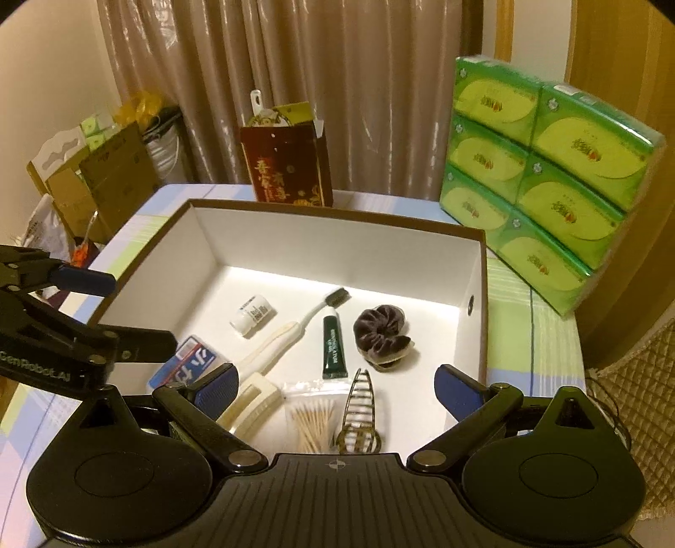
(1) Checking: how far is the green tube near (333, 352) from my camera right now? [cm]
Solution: 31.2 cm.
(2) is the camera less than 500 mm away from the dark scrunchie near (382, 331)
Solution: Yes.
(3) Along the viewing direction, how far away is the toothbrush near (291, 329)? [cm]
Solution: 33.0 cm.
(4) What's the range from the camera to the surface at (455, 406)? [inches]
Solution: 4.1 in.
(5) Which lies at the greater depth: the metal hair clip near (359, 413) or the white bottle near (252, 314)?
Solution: The white bottle.
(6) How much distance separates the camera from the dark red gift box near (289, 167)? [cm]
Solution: 37.6 cm.
